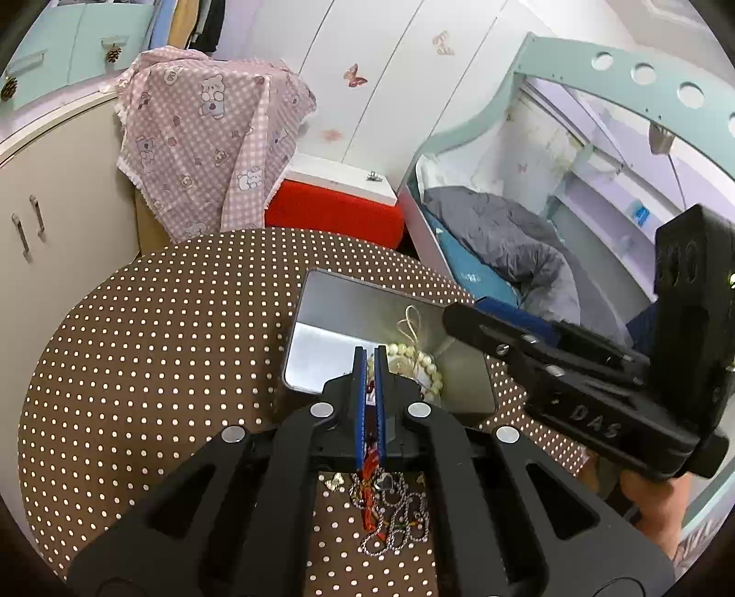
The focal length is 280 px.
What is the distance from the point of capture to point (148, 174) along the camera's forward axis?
642 mm

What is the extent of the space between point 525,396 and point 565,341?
17.6cm

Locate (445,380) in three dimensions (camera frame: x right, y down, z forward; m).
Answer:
(0.067, 0.085, 0.235)

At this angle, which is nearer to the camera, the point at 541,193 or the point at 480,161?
the point at 480,161

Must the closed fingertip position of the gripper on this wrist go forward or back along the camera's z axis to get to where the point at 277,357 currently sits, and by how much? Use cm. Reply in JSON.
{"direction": "forward", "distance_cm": 7.6}

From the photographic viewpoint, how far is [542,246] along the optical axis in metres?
0.937

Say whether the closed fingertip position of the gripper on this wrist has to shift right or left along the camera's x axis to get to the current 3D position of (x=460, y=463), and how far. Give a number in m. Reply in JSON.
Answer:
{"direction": "right", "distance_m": 0.022}

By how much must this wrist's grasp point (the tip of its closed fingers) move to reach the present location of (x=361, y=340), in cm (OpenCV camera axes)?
(-0.7, 1.4, 11.6)

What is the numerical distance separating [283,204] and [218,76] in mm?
714

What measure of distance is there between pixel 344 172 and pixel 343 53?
2.082 feet

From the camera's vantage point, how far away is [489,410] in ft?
0.540

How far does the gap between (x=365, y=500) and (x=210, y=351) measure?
6.01 inches

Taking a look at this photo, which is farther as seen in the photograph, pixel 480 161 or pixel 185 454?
pixel 480 161

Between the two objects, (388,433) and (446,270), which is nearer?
(388,433)

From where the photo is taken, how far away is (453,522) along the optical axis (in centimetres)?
3.9

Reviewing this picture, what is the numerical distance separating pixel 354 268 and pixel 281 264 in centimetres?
8.3

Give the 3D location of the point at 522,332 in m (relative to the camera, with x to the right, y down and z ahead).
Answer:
(0.069, 0.021, 0.113)

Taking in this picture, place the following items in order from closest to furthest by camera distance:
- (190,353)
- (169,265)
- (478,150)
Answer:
(190,353) < (169,265) < (478,150)

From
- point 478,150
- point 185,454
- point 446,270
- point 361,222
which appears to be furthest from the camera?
point 478,150

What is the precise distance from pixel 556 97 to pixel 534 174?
0.581 meters

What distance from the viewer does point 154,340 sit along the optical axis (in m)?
0.167

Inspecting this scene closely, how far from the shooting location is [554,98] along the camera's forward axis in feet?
3.838

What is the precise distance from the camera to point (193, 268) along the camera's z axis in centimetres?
22.9

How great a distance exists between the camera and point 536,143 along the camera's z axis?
1429 millimetres

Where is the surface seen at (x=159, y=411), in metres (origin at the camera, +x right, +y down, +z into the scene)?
(-0.138, 0.084, 0.135)

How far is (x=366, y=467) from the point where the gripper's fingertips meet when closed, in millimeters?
93

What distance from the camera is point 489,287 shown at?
1000 millimetres
